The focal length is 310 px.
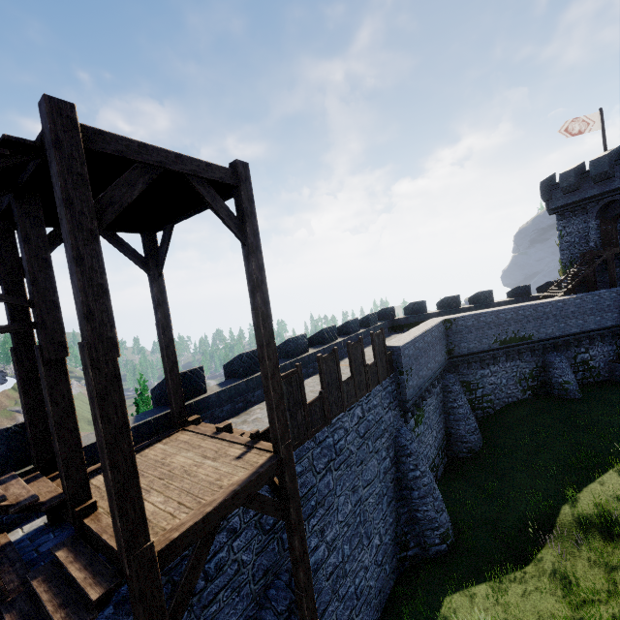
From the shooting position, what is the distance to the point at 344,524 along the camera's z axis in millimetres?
10078

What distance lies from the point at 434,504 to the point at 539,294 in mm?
21817

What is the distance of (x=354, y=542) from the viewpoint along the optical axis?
10.4 meters

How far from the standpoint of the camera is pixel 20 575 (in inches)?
199

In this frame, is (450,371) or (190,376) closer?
(190,376)

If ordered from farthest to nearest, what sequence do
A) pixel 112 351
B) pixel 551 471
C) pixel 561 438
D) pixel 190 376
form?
pixel 561 438
pixel 551 471
pixel 190 376
pixel 112 351

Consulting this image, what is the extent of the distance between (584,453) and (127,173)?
22182 mm

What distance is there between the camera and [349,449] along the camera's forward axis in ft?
35.1

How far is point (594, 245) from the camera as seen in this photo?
2605 centimetres

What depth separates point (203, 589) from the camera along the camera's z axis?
6039mm

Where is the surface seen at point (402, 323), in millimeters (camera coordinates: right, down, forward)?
(7246, 1024, 24281)

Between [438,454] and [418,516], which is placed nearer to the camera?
[418,516]

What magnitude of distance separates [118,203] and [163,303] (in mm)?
4703

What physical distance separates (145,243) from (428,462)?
17372 mm

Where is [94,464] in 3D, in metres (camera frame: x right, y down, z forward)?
(-5.37, 3.85, 7.72)

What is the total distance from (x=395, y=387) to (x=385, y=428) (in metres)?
2.09

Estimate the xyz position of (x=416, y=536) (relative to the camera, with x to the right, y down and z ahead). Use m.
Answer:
(4.55, 9.70, 13.30)

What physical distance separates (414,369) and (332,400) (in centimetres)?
671

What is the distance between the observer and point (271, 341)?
6.39m

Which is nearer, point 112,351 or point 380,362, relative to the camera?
point 112,351

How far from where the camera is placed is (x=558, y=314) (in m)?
21.8

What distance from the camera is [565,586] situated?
34.7 ft

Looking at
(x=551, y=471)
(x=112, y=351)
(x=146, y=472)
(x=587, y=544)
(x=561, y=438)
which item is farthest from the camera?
(x=561, y=438)
